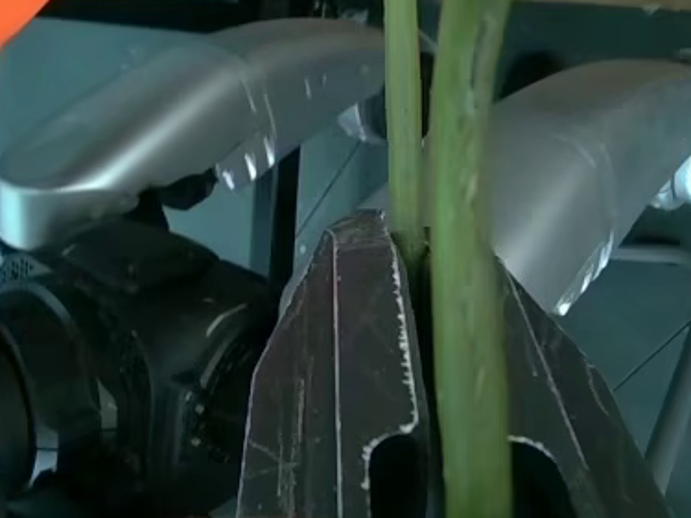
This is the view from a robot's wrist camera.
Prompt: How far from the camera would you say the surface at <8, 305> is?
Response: Its depth is about 256 mm.

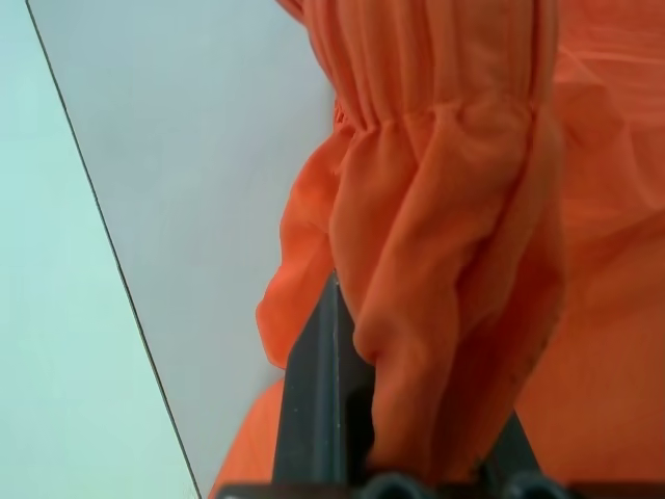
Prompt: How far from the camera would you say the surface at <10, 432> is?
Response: Its depth is about 297 mm.

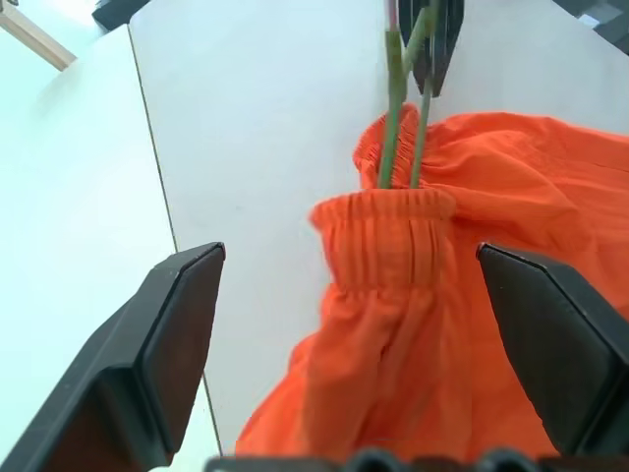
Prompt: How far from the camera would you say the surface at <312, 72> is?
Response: Its depth is about 377 mm.

